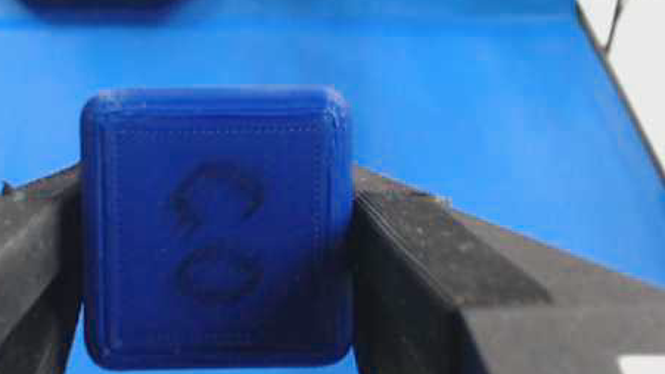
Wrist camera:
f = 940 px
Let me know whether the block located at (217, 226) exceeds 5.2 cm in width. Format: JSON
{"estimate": false}
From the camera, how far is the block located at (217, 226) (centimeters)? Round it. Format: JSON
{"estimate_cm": 13}
